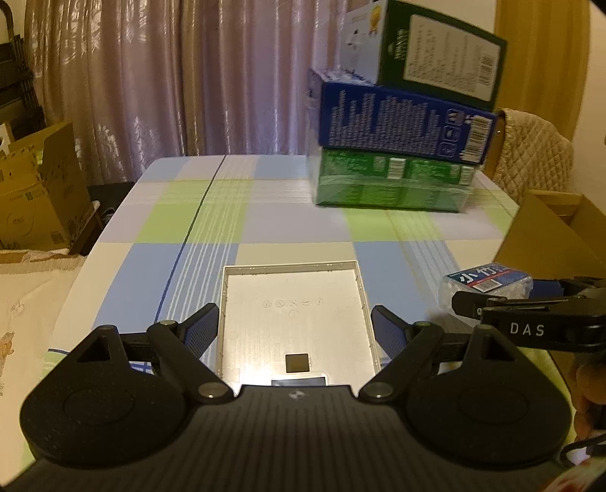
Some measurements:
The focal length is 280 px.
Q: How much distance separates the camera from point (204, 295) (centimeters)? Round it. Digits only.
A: 28
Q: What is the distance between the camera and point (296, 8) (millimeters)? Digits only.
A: 939
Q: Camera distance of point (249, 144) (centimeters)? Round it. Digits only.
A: 133
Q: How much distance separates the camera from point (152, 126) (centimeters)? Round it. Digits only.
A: 121
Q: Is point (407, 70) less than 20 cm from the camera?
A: no
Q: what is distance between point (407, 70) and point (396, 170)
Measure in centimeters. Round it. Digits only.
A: 15
